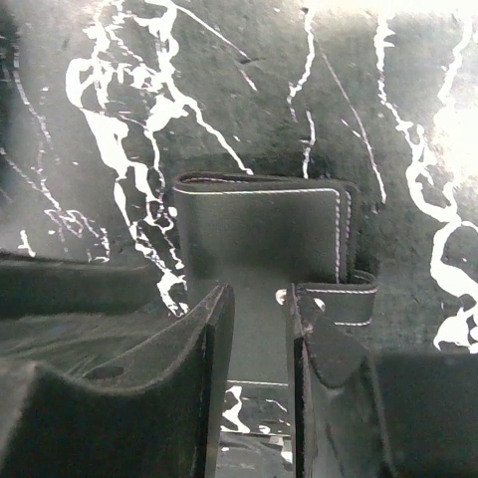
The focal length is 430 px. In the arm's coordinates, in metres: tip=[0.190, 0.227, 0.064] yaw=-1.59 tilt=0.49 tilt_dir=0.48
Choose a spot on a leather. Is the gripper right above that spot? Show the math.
Leather: at (268, 231)
Where the gripper would land: (278, 253)
Gap right in the picture ≈ -0.004 m
Gap up in the picture ≈ 0.009 m
Picture right, in the arm's axes = (cos(yaw), sin(yaw)) = (cos(-1.59), sin(-1.59)) = (-0.019, -1.000)
Picture up, in the arm's axes = (-sin(yaw), cos(yaw)) = (1.000, -0.019)
Move = gap right × picture right + gap up × picture up = -0.004 × (-0.019, -1.000) + 0.009 × (1.000, -0.019) = (0.009, 0.004) m
Goal = tip + move = (0.190, 0.227) + (0.009, 0.004) = (0.199, 0.231) m
Distance to move = √(0.009² + 0.004²) = 0.010 m
Lined up (within 0.02 m)? 0.010 < 0.02, so yes
